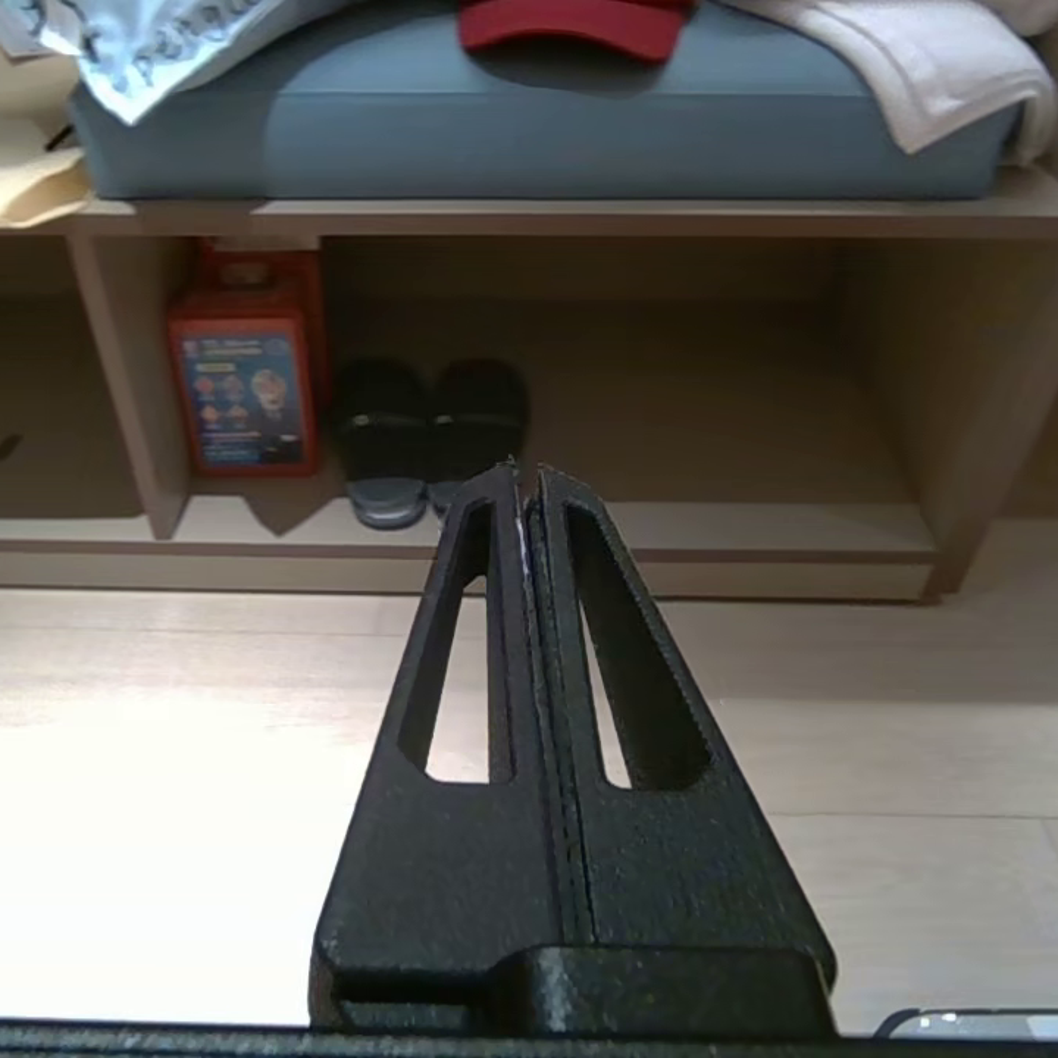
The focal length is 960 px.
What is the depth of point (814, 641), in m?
0.973
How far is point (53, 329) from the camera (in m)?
1.275
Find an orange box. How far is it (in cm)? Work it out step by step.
Pixel: (238, 328)
Endpoints: (235, 290), (250, 476)
Size in pixels = sqrt((250 - 235)^2 + (476 - 290)^2) = 187 px
Real size ≈ 20.0 cm
Depth = focal length * real size / size in pixels = 960 * 20.0 / 187 = 102.7 cm
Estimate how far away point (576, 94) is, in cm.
70.4
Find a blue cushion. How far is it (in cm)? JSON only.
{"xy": [362, 115], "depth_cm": 71.6}
